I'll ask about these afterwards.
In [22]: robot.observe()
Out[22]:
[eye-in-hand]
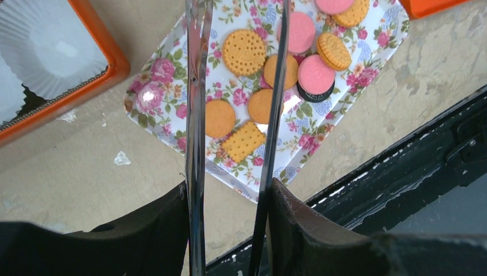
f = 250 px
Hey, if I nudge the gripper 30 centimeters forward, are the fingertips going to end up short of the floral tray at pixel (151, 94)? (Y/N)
N
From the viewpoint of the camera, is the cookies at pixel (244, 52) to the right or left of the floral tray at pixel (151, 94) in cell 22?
right
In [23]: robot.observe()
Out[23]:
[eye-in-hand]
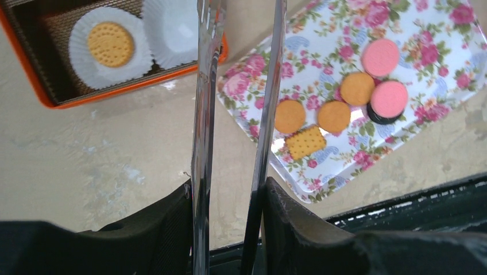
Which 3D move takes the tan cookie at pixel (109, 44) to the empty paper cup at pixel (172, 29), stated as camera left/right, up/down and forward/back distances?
6.8 centimeters right; 2.0 centimeters up; 0.8 centimeters forward
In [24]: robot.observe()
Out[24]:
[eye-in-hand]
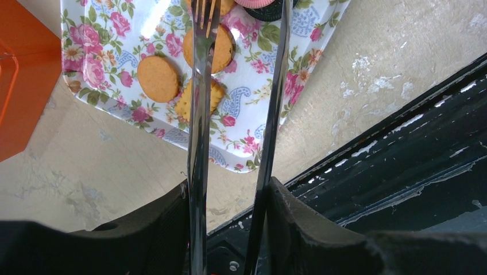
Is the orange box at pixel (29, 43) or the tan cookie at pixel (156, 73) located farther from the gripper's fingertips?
the orange box
